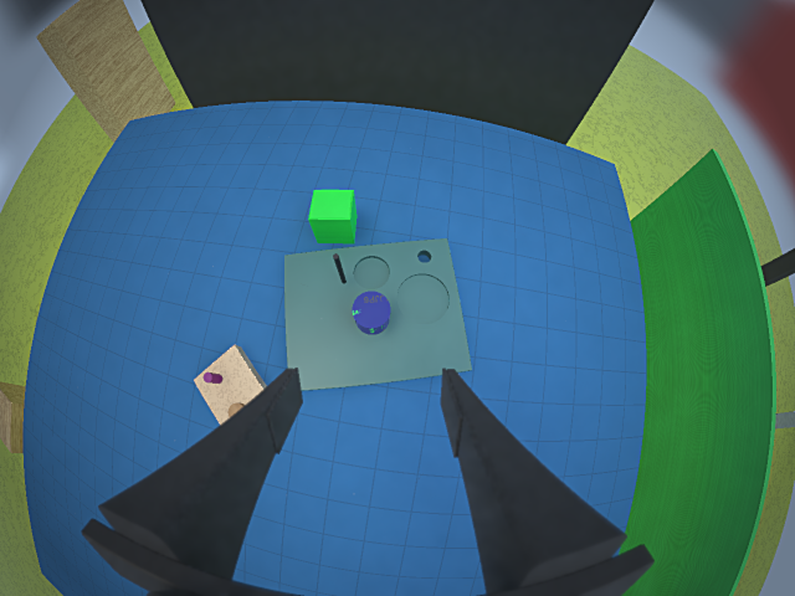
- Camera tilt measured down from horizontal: 73°
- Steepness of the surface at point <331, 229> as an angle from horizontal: 90°
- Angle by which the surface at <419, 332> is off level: 0°
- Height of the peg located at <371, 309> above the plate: 3.1cm
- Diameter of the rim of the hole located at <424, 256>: 1.4cm
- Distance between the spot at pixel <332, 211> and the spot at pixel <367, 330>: 11.6cm
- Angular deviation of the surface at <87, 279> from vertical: 90°
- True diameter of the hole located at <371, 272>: 3.6cm
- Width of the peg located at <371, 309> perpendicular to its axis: 3.3cm
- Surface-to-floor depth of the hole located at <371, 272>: 0.5cm
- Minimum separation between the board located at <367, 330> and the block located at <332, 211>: 0.8cm
